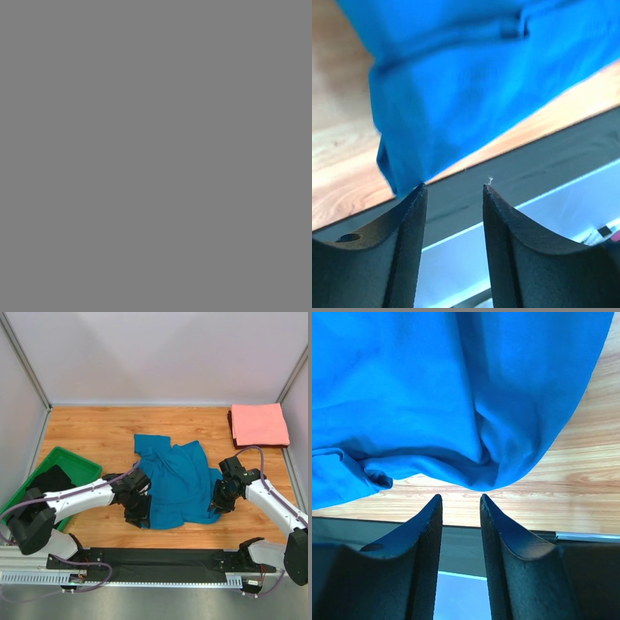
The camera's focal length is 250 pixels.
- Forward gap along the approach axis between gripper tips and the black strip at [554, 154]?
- The black strip at [554, 154] is 97 millimeters ahead.
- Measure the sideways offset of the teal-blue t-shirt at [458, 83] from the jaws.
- About 2 millimeters right.
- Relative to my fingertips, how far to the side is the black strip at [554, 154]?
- For the black strip at [554, 154]: 108 millimeters right.
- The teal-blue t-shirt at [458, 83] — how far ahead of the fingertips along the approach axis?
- The teal-blue t-shirt at [458, 83]: 24 millimeters.
